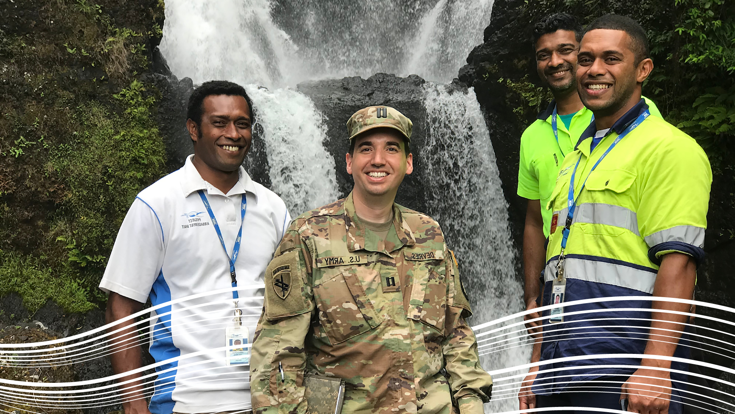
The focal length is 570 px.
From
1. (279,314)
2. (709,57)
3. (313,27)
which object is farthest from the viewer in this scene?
(313,27)

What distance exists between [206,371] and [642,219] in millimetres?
2110

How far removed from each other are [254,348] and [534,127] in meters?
2.64

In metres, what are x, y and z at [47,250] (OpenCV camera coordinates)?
(-4.44, 0.60, 7.88)

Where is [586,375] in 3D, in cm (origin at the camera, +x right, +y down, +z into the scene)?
(99, 76, 257)

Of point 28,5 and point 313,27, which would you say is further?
point 313,27

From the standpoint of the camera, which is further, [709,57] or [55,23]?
[55,23]

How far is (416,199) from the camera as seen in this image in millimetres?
10289

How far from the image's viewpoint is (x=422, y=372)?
242 centimetres

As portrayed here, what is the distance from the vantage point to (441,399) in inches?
95.7

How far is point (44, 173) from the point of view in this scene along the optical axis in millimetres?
8078

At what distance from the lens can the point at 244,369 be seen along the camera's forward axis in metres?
2.75

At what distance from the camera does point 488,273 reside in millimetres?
9633

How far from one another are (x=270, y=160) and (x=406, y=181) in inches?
101

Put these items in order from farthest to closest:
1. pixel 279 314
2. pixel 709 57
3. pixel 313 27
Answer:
pixel 313 27 > pixel 709 57 > pixel 279 314

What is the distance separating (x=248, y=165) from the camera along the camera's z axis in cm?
918

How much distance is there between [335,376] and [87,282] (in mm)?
6632

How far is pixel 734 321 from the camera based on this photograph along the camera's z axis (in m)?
6.64

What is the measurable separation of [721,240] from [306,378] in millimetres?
6370

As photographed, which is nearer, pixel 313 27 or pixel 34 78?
pixel 34 78

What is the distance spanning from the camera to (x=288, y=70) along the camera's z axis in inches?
619

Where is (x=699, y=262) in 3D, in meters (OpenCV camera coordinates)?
(1.43, 0.24, 2.45)

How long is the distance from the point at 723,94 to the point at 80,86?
8.83 metres
